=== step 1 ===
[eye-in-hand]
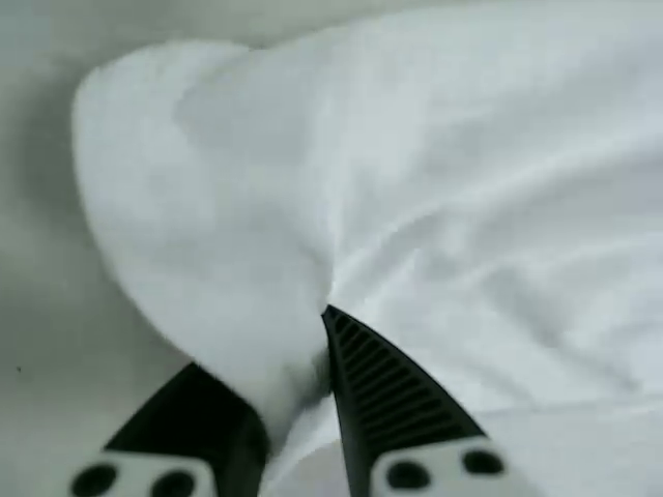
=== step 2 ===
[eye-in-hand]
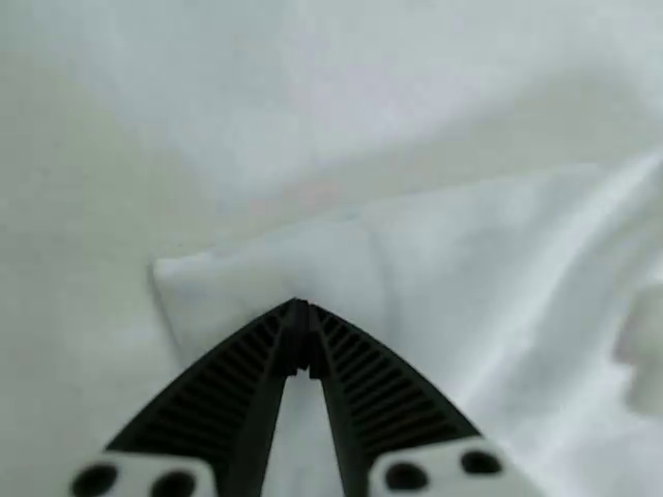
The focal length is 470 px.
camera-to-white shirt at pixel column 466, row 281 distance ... 5.7 inches.
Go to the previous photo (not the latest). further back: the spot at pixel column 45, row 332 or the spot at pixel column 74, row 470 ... The spot at pixel column 45, row 332.
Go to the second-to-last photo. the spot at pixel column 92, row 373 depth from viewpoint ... 6.0 inches.
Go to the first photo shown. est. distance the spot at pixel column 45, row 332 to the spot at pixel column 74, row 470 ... 2.8 inches.
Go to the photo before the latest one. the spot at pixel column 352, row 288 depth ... 6.5 inches.
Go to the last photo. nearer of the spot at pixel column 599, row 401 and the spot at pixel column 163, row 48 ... The spot at pixel column 163, row 48.
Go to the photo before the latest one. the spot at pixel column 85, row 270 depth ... 5.1 inches.
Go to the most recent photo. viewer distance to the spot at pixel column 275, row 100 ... 5.4 inches.
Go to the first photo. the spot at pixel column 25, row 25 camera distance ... 3.6 inches.
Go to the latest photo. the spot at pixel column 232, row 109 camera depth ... 5.4 inches.
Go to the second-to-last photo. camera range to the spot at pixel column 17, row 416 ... 6.3 inches.
